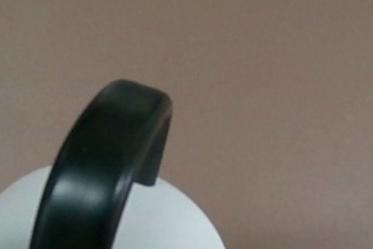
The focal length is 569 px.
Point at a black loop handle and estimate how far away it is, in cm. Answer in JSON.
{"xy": [95, 188], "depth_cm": 10.9}
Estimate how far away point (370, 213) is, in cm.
52.0
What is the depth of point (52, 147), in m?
0.46
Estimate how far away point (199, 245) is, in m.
0.16
